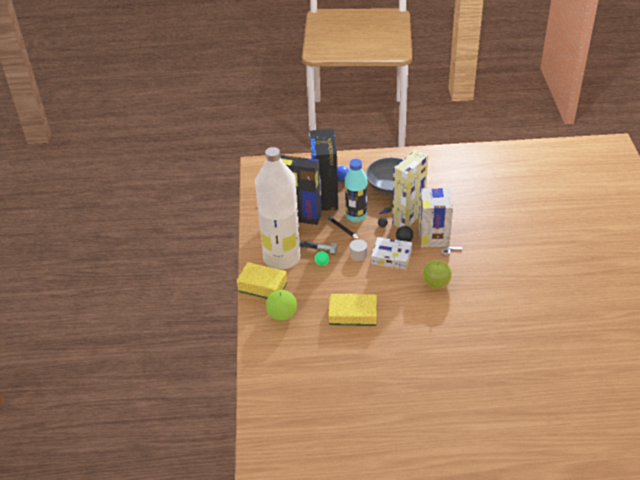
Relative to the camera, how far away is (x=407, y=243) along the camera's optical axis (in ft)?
6.836

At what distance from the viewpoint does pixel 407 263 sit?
6.768 feet

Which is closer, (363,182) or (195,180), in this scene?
(363,182)

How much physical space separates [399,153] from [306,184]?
384mm

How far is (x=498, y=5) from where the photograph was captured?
15.526ft

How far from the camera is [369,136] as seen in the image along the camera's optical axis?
3928 mm

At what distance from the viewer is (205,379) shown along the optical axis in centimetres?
297.5

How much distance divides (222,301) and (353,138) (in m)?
1.084

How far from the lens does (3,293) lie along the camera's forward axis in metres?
3.299

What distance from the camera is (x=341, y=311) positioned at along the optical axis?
1930 mm

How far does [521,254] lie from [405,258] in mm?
277

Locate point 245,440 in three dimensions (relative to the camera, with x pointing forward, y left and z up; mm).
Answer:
(1734, 145, -390)

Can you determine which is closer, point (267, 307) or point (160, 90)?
point (267, 307)

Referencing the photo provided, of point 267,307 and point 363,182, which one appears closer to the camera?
point 267,307

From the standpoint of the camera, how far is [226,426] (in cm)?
283.5

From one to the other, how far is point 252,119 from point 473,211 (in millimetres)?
2032

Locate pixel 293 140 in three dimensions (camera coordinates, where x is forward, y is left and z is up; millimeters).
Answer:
(3925, 117, 438)

